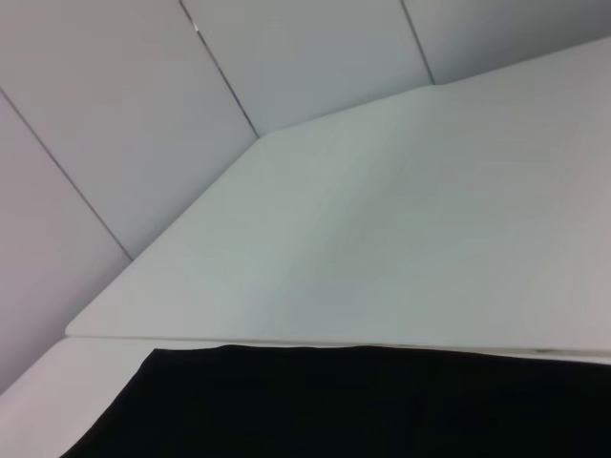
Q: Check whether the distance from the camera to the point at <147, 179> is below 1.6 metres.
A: yes
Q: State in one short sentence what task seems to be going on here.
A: No clear task can be made out from this view.
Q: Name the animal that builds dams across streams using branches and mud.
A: The beaver
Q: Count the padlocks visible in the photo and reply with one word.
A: Zero
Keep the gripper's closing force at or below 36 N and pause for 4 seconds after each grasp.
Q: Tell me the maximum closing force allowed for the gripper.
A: 36 N
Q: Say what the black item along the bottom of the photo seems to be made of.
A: Dark fabric, by the look of it
